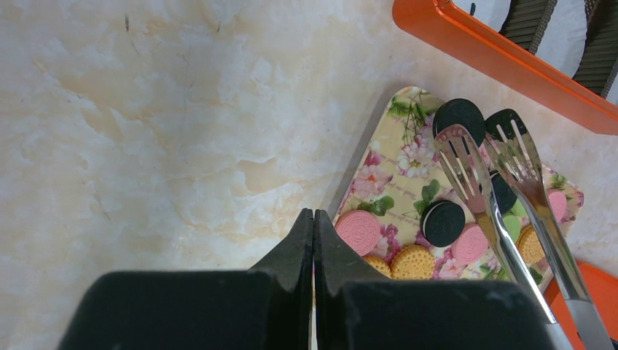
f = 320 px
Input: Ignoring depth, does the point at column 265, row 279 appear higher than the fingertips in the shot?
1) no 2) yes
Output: 1
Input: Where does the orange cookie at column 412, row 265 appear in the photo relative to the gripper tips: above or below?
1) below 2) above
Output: 1
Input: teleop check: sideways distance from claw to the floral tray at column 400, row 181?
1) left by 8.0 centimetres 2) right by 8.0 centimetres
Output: 2
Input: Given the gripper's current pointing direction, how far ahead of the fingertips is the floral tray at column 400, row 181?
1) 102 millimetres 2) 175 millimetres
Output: 1
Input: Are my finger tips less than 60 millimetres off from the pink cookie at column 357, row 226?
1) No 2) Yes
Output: 1
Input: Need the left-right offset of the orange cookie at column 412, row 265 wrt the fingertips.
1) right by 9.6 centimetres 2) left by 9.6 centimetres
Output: 1
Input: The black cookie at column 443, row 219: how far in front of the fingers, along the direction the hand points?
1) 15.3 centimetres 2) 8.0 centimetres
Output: 2
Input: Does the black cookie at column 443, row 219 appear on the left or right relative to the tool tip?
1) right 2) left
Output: 1
